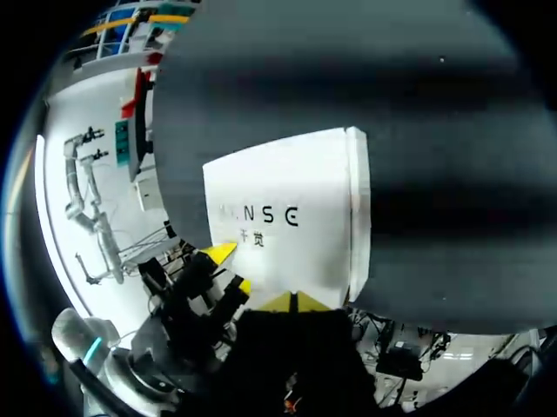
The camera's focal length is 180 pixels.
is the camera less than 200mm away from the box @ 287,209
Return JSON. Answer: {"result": true}
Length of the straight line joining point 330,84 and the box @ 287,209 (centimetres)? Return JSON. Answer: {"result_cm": 12.5}
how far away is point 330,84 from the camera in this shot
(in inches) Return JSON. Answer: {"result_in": 5.1}
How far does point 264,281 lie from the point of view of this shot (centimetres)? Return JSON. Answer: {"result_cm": 19.1}
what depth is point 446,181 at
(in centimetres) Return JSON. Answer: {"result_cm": 10.4}
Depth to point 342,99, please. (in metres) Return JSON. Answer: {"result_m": 0.130}
